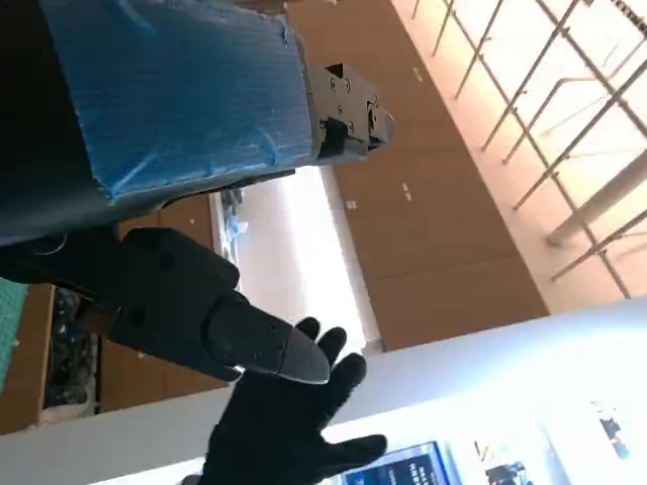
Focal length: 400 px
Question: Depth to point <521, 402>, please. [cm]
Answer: 117.3 centimetres

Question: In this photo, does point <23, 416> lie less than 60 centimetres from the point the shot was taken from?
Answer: No

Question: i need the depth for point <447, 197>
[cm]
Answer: 228.6 centimetres

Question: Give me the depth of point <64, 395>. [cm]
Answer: 153.0 centimetres

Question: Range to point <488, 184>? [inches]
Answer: 111.4 inches

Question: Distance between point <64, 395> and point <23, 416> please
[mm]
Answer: 218 millimetres

